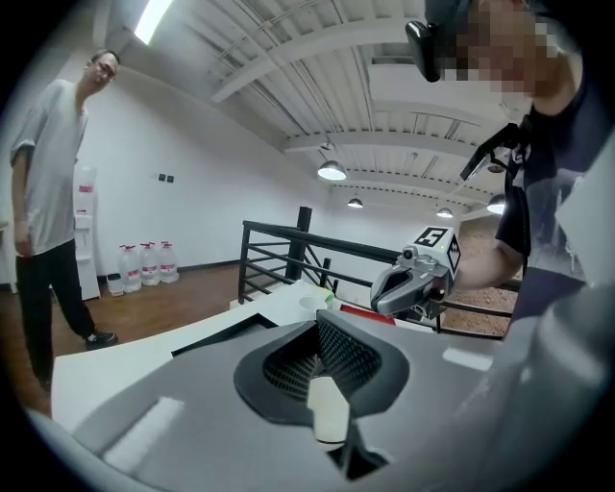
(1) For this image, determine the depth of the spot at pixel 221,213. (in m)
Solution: 2.36 meters
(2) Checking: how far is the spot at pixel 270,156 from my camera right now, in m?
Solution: 2.90 meters
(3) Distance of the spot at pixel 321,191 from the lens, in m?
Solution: 5.06 meters
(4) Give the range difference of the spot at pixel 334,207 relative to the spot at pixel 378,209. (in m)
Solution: 0.73 meters
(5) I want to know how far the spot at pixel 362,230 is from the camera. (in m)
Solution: 5.09 meters
